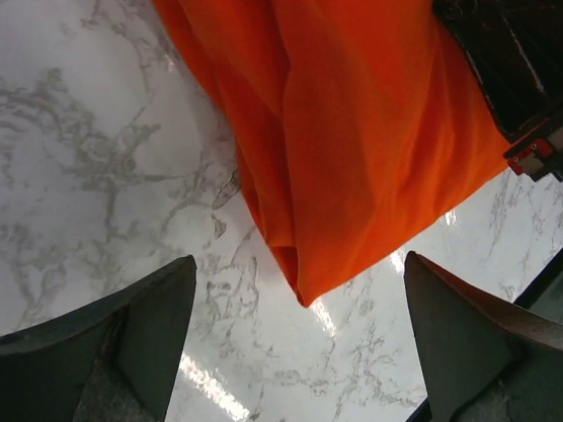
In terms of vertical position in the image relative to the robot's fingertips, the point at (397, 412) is further down.
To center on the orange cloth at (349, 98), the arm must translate right.
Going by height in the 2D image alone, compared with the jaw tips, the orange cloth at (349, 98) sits higher.
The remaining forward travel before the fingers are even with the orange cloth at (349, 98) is 1.2 in.
